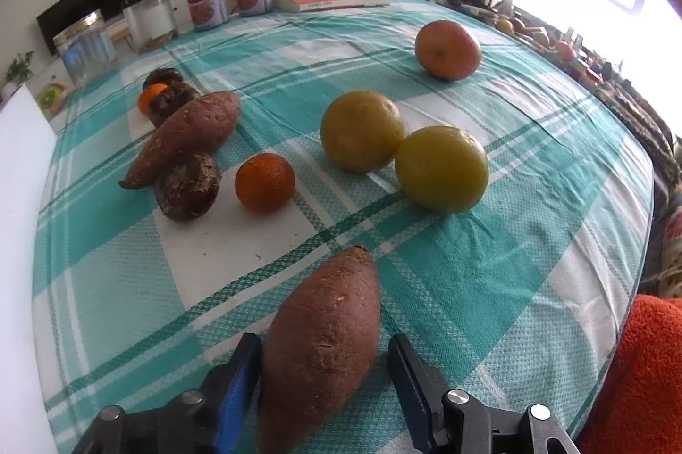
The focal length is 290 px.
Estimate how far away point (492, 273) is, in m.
0.139
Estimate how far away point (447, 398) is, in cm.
7.3
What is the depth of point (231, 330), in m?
0.127
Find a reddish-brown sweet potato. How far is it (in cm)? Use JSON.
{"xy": [321, 344], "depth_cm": 9.2}
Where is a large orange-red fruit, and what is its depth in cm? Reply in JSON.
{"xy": [446, 51], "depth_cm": 20.1}
